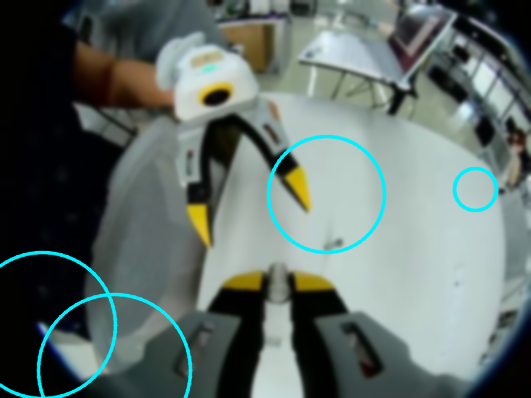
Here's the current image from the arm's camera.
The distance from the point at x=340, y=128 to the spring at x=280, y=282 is 384 mm.
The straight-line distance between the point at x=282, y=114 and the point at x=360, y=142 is 201 mm.
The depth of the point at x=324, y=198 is 308 mm.
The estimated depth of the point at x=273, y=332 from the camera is 216 mm.
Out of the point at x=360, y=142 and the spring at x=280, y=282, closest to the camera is the spring at x=280, y=282.
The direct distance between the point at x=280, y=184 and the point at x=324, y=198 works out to 84 mm.
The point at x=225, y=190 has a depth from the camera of 321 mm.
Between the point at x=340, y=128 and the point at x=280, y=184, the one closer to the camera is the point at x=280, y=184.
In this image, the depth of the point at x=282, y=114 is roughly 401 mm.
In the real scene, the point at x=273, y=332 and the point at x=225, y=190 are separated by 267 mm, point to point.
